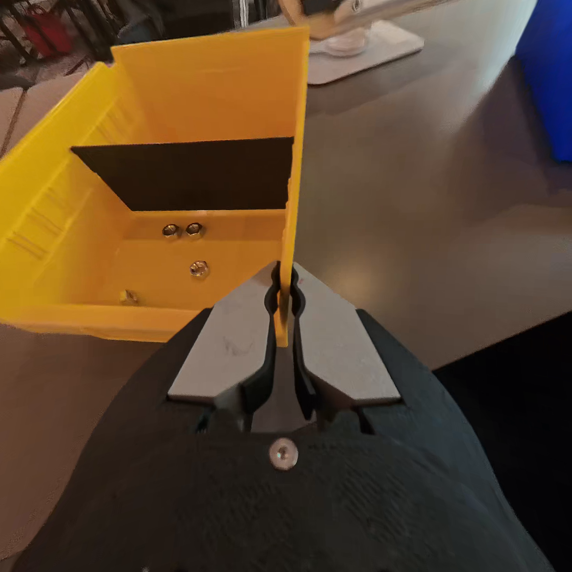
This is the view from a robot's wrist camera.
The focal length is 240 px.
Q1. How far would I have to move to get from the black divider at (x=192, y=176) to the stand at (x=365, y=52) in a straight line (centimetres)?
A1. 41.8 centimeters

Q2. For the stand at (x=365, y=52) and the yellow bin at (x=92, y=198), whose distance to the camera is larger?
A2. the stand

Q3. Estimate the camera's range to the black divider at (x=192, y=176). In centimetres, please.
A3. 21.8 centimeters

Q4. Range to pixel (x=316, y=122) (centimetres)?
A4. 33.5 centimeters

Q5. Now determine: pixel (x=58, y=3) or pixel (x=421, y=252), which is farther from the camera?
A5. pixel (x=58, y=3)

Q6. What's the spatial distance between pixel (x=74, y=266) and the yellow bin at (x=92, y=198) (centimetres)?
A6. 6.6 centimeters

